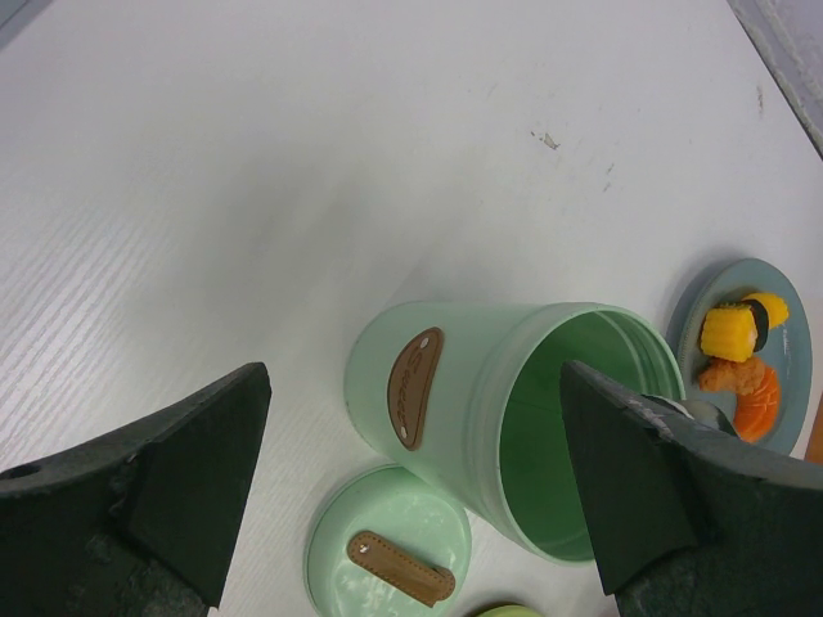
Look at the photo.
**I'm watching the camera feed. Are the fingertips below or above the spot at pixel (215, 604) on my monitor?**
above

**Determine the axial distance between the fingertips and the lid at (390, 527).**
approximately 0.01 m

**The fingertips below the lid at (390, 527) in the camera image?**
no

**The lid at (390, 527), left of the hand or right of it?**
left

